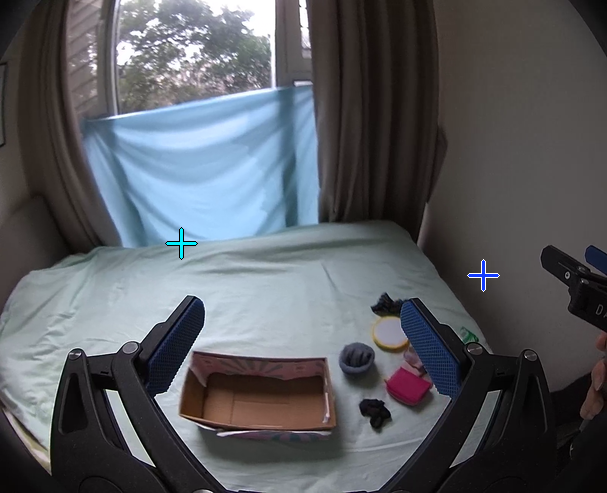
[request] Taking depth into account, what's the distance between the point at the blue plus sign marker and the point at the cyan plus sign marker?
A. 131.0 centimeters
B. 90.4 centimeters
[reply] A. 131.0 centimeters
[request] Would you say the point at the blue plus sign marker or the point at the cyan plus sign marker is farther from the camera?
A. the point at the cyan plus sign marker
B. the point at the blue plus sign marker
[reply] A. the point at the cyan plus sign marker
